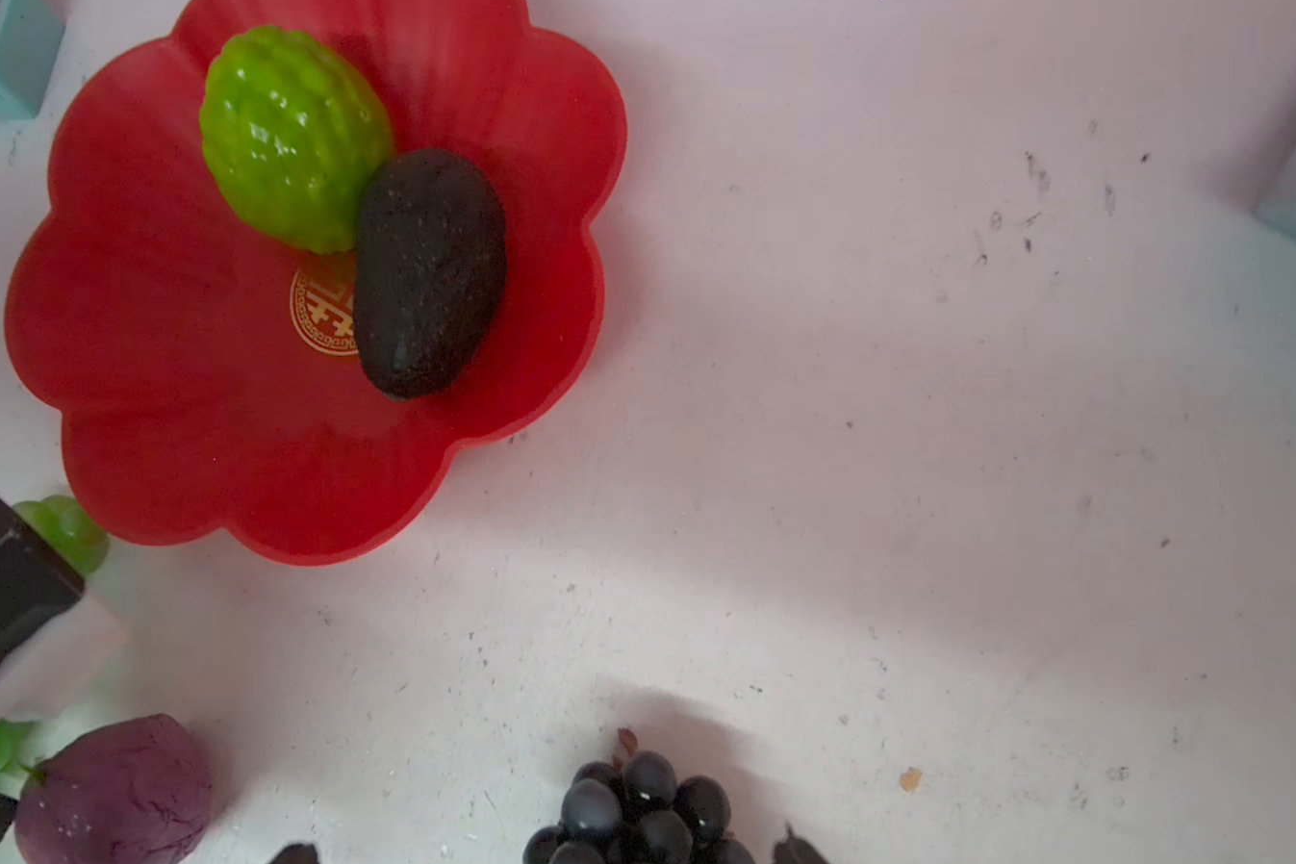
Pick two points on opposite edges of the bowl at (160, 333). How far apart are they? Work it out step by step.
Physical size ≈ 25.1 cm
Edges: (63, 454), (570, 38)
Size in pixels = √((570 − 63)² + (454 − 38)²) = 656 px
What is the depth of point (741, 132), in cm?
28.9
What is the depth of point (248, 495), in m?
0.25
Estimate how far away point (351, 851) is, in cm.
24.8
